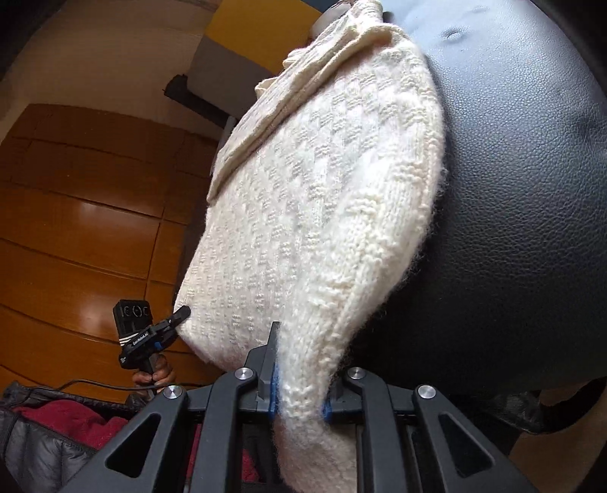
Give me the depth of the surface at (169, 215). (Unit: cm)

129.4 centimetres.

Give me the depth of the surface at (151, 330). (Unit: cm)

30.0 centimetres.

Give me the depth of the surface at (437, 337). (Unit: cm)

8.5 centimetres.

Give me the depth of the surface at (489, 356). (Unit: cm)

6.6 centimetres.

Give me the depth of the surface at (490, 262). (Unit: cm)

7.3 centimetres.

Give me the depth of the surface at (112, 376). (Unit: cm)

90.5 centimetres.

